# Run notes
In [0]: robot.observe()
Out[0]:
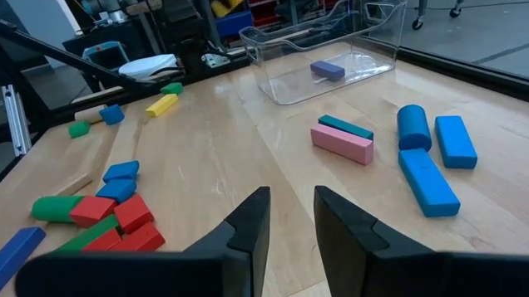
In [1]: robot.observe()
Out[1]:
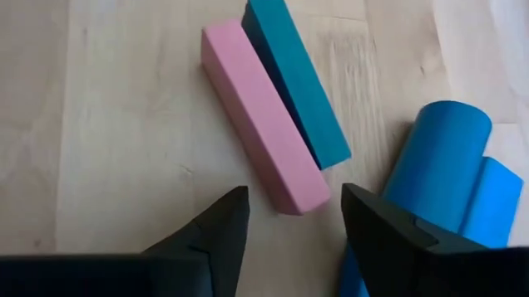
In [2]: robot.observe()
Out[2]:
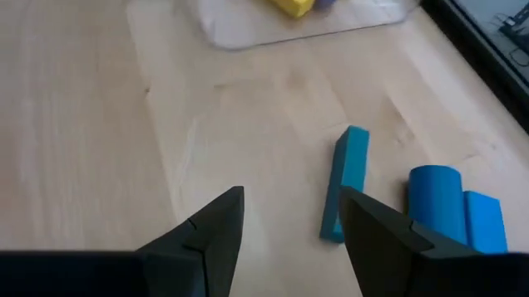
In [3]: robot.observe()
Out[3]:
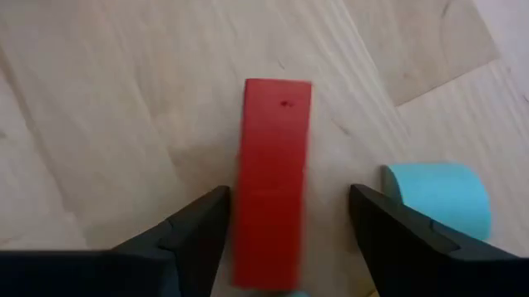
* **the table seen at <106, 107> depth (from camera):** 11 centimeters
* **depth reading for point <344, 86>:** 11 centimeters
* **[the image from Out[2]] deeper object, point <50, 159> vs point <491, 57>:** point <491, 57>
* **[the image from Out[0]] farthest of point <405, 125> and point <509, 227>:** point <405, 125>
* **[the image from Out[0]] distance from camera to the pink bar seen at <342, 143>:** 30 centimeters
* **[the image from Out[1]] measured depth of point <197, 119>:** 11 centimeters
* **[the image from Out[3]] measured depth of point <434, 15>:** 11 centimeters
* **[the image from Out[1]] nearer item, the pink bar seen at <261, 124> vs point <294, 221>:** the pink bar seen at <261, 124>
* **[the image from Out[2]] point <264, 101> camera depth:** 20 centimeters
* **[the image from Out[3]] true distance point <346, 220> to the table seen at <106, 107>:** 11 centimeters
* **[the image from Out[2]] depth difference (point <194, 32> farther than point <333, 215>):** 6 centimeters
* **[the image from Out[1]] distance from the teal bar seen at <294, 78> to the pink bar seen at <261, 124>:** 2 centimeters
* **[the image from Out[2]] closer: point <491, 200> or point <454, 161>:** point <491, 200>
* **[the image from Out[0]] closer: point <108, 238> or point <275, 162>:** point <108, 238>
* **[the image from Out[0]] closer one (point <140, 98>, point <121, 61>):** point <140, 98>
